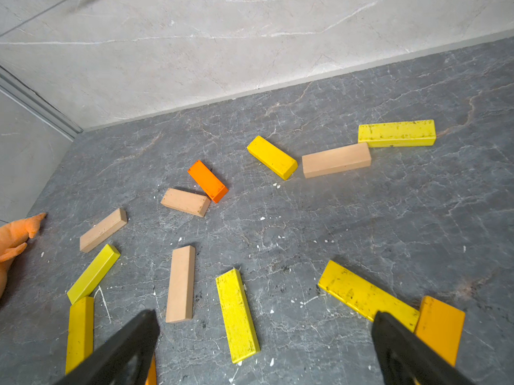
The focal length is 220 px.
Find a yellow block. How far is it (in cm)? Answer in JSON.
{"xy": [236, 313], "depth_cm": 25.8}
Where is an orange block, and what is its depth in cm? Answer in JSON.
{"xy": [201, 174], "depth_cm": 38.2}
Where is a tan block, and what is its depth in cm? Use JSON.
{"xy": [179, 200], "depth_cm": 37.0}
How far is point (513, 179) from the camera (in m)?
0.24
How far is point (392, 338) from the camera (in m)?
0.08
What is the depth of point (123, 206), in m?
0.43
